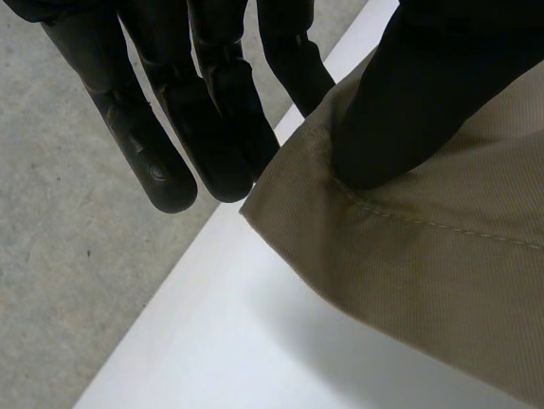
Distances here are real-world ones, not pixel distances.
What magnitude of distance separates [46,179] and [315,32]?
451 mm

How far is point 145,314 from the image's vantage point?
47.1 centimetres

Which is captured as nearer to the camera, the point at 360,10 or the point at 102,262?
the point at 102,262

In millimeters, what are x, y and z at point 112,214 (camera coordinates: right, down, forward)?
(-205, 13, 476)

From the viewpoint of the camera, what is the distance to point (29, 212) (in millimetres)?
436

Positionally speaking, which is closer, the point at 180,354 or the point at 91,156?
the point at 180,354

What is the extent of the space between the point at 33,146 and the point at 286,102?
1.148 feet

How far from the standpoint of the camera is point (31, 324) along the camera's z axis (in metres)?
0.439

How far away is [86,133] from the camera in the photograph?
461 mm

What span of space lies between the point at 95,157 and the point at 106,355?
255 mm

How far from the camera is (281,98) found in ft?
1.892

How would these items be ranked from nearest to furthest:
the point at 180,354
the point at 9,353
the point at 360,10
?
the point at 180,354, the point at 9,353, the point at 360,10

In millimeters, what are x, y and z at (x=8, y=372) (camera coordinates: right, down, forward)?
(-310, 197, 430)

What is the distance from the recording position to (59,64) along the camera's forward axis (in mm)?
447

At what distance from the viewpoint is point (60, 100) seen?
1.469 feet

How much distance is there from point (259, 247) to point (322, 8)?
1.508 ft

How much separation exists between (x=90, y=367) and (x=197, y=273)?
0.660 feet

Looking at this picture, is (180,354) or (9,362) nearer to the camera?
(180,354)

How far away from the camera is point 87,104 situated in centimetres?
46.1

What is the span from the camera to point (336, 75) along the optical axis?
499 mm

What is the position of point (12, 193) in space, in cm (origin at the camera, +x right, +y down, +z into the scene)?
(-30.2, -1.3, 42.8)

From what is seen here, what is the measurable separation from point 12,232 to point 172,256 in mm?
188

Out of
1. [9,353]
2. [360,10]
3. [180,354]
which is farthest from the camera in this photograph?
[360,10]
